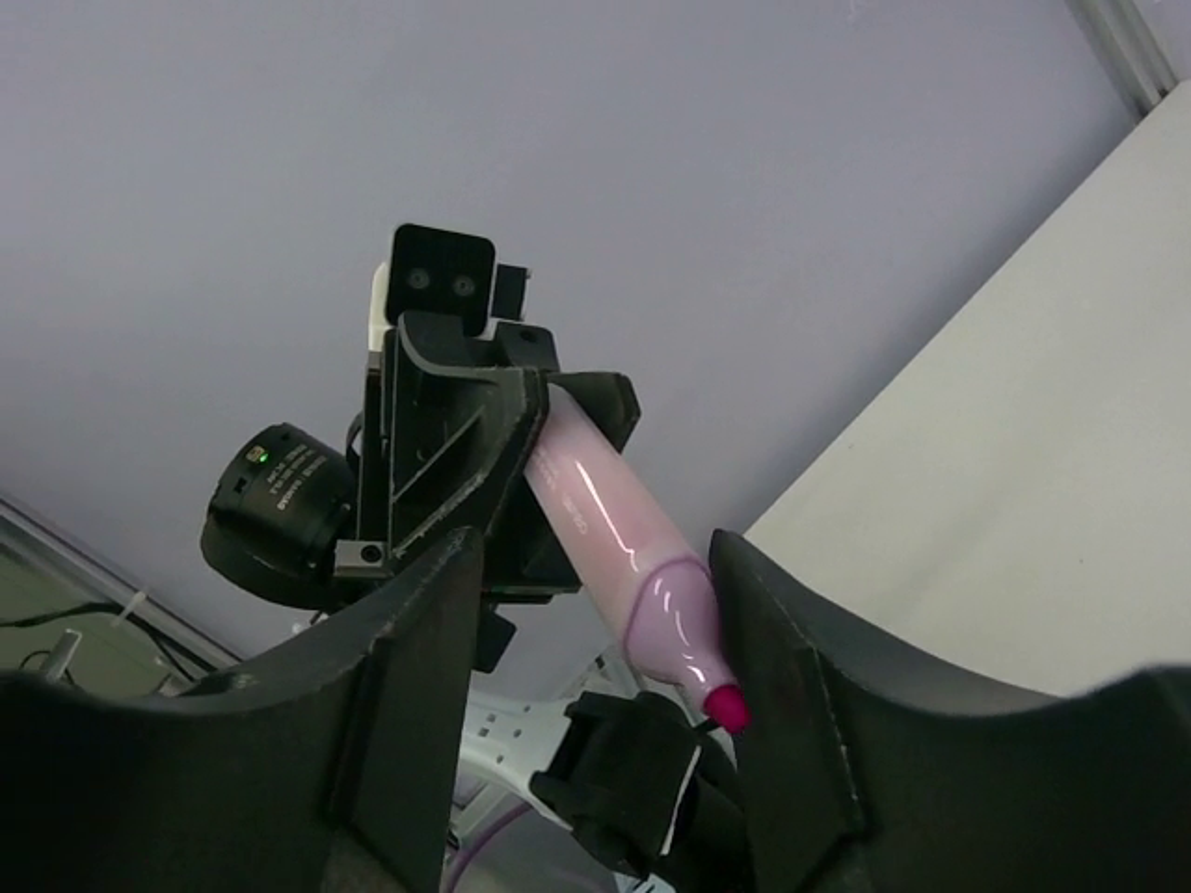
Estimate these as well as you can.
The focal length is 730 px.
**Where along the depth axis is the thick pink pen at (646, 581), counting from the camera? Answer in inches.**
About 4.7 inches.

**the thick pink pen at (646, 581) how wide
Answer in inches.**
Best guess: 0.8 inches.

